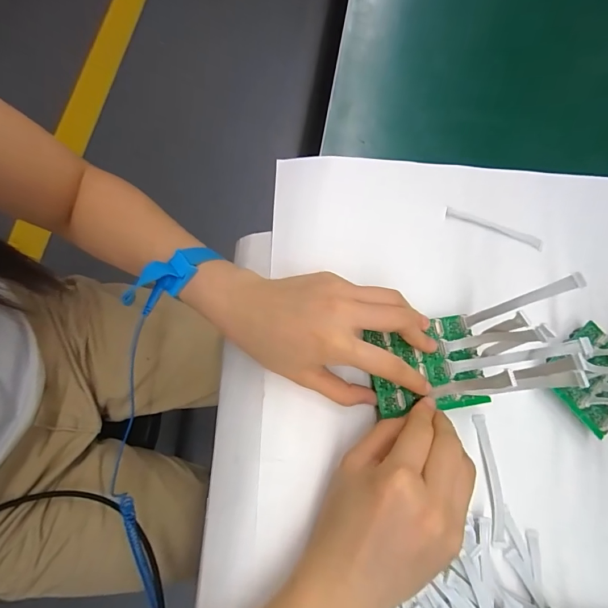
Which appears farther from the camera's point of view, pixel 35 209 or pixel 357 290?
pixel 35 209

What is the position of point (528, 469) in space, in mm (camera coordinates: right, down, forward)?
(177, 130, 304)

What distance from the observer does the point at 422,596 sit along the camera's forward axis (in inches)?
10.10

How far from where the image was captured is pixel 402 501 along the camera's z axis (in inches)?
8.04

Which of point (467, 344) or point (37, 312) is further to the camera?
point (37, 312)

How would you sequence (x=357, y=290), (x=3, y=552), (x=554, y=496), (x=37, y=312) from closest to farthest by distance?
(x=357, y=290) → (x=554, y=496) → (x=3, y=552) → (x=37, y=312)

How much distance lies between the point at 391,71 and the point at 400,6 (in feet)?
0.31

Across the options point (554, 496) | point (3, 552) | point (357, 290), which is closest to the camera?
point (357, 290)

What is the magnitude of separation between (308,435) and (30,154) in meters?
0.31

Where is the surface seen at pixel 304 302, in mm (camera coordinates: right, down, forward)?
(1, -1, 262)

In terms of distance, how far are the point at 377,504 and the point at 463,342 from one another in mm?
135

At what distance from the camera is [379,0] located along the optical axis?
0.42m

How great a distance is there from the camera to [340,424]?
0.29 metres

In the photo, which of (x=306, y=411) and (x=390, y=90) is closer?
(x=306, y=411)

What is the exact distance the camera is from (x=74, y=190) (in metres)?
0.34

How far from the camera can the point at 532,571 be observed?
0.891 ft

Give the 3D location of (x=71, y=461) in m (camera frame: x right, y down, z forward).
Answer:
(-0.254, 0.172, 0.421)

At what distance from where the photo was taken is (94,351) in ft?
1.43

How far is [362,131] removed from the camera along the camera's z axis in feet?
1.19

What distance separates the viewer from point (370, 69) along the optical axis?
15.73 inches

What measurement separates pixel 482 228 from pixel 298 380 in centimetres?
21.9

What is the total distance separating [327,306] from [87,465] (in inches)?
14.28

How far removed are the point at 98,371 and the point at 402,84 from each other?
44.9cm
